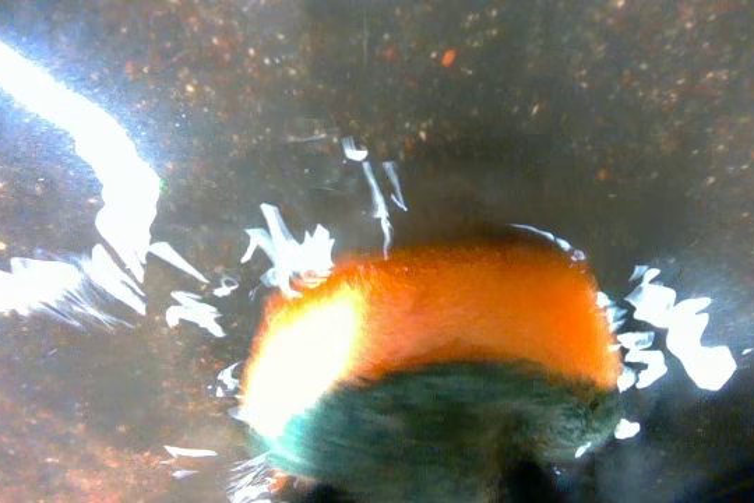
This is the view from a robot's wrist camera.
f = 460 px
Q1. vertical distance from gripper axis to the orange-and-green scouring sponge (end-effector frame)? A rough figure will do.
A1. 3 centimetres up.

